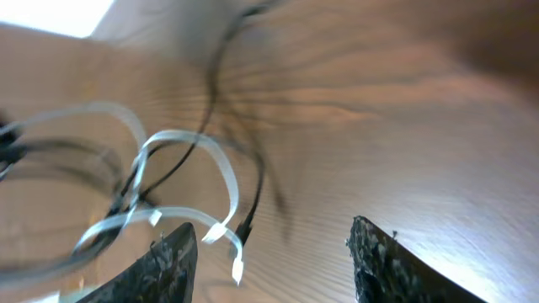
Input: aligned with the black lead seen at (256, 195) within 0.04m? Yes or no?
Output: no
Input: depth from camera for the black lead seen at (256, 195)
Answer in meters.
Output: 0.296
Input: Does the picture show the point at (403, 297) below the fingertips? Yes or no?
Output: yes
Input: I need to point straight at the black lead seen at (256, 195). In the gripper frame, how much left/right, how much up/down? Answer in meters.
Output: left 0.012 and down 0.097
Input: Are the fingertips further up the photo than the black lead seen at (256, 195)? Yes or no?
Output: no
